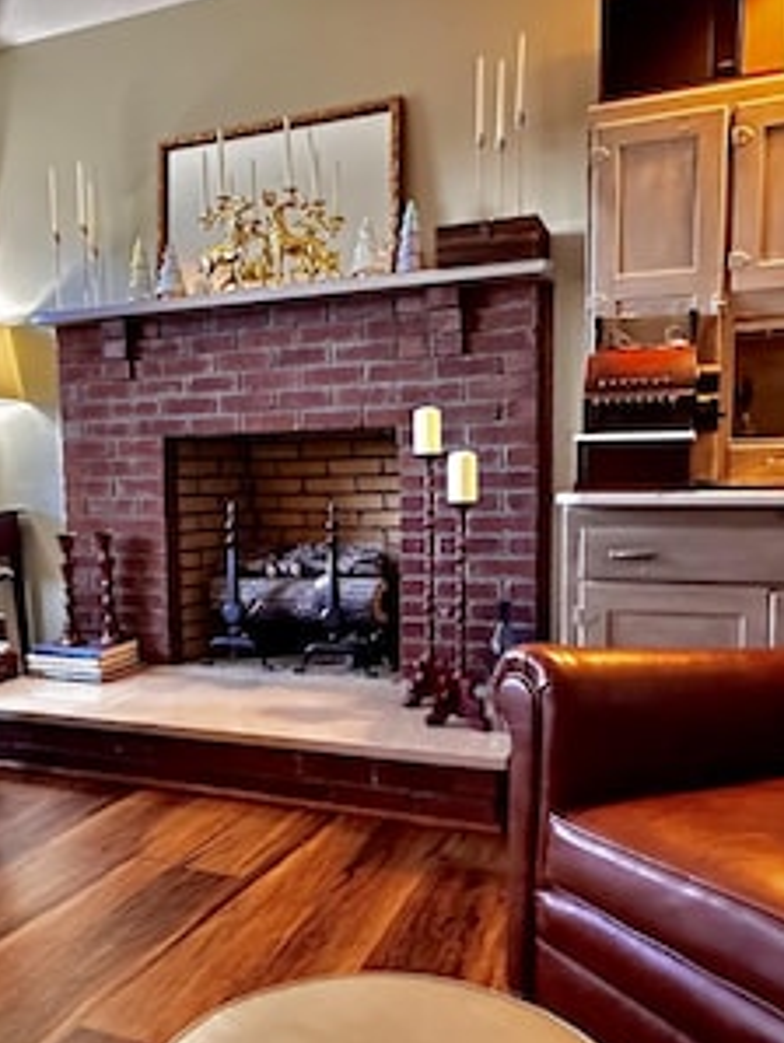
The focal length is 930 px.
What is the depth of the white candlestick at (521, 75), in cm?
270.5
